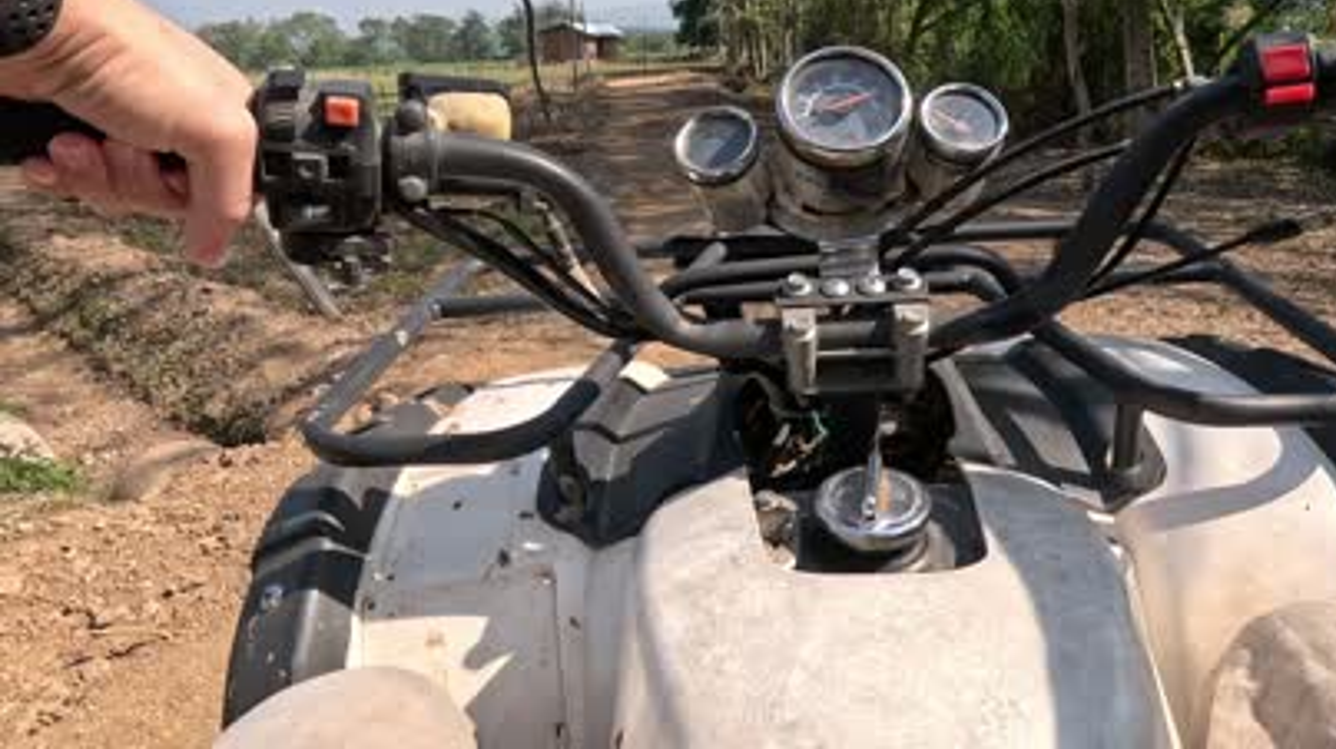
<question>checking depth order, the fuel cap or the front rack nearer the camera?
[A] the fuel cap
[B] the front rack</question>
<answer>[A]</answer>
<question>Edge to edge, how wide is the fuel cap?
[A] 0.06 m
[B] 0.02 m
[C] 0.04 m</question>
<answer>[A]</answer>
